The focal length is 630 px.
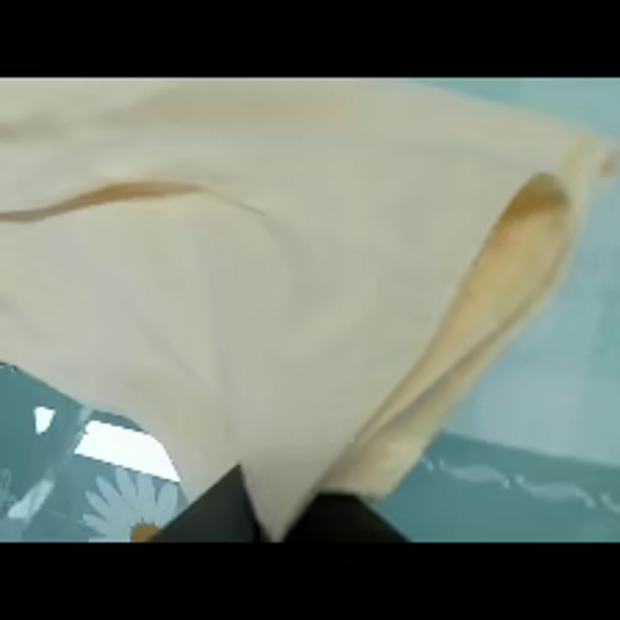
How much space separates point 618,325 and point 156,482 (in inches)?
11.43

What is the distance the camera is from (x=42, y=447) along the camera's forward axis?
467 millimetres

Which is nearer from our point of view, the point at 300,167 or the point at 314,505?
the point at 314,505

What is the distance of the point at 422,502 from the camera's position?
1.082 feet

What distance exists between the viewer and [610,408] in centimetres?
26.9

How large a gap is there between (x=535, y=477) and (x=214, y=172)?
20.7 centimetres

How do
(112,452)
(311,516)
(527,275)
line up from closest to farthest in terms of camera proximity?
(311,516) < (527,275) < (112,452)

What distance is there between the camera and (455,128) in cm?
25.3

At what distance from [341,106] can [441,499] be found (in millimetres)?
197

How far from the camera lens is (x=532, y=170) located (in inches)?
9.66

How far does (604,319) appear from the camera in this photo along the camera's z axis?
0.841 ft

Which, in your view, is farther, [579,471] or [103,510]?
[103,510]

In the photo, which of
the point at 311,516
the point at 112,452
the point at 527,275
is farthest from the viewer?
the point at 112,452

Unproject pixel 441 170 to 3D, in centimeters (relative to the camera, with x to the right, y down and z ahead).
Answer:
(7.1, -7.2, 26.1)

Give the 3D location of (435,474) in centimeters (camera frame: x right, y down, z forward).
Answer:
(8.4, 6.6, 32.0)

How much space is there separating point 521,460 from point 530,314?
0.076 meters

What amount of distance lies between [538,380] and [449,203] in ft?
0.287

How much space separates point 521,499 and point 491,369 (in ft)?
0.234

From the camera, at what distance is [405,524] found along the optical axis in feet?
1.117

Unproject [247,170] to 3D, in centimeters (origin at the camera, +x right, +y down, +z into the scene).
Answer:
(-1.0, -8.0, 29.3)

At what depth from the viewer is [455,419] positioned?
0.993ft

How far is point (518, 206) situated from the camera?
9.87 inches

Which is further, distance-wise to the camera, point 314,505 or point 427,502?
point 427,502
